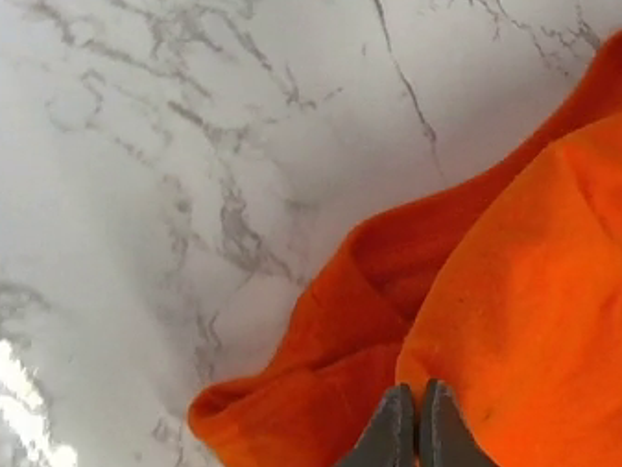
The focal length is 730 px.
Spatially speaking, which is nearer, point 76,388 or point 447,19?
point 76,388

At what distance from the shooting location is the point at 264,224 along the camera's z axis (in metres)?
0.24

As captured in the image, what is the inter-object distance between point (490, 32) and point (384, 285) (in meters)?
0.10

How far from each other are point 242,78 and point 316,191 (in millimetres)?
41

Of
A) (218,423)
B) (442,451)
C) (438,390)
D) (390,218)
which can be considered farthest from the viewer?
(390,218)

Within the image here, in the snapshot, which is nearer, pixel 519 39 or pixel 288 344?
pixel 288 344

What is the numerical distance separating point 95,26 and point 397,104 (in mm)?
93

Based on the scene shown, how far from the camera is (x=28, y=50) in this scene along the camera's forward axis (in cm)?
21.9

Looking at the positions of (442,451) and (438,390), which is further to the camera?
(438,390)

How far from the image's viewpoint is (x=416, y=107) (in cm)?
24.8

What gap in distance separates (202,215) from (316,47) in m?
0.06

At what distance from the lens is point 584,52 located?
0.862 ft

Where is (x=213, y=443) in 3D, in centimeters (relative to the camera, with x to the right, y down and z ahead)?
(-2.9, 6.3, 21.7)

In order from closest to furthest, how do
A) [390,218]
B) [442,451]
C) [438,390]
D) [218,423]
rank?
1. [442,451]
2. [438,390]
3. [218,423]
4. [390,218]

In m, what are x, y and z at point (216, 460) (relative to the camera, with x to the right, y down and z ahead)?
(-0.031, 0.075, 0.240)

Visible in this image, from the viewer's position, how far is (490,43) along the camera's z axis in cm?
25.3

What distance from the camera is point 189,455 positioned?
23.7 centimetres

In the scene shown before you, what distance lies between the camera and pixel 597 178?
19.7 cm

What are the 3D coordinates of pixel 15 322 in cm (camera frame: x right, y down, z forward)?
(-8.4, 2.6, 22.2)

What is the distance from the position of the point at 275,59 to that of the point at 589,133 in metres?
0.10

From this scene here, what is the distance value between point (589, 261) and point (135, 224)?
0.444 feet

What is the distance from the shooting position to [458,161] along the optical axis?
25.3 centimetres

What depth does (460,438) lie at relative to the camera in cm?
10.8
